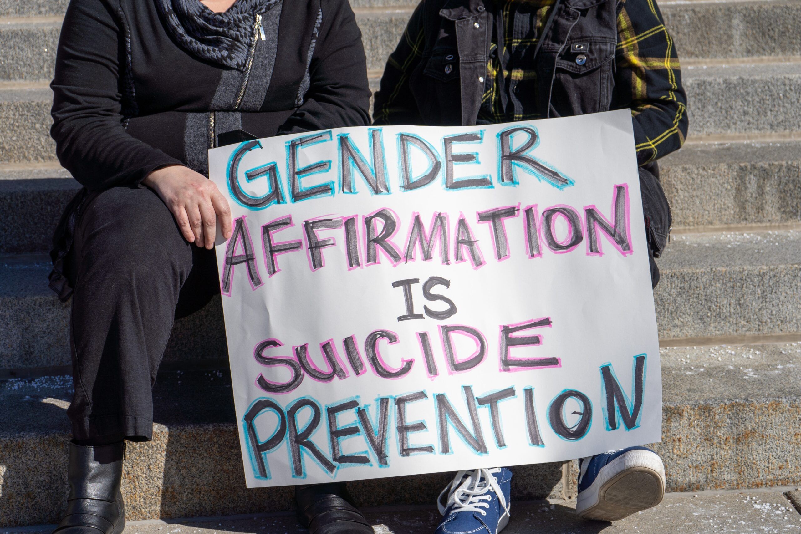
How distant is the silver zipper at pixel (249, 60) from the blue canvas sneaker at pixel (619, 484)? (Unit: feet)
Close to 2.6 ft.

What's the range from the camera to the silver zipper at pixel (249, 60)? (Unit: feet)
Maybe 5.1 ft.

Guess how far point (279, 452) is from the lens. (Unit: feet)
I'd say 4.6 ft.

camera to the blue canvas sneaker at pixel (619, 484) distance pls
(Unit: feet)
Looks like 4.5 ft.

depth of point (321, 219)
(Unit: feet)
About 4.7 ft from the camera.

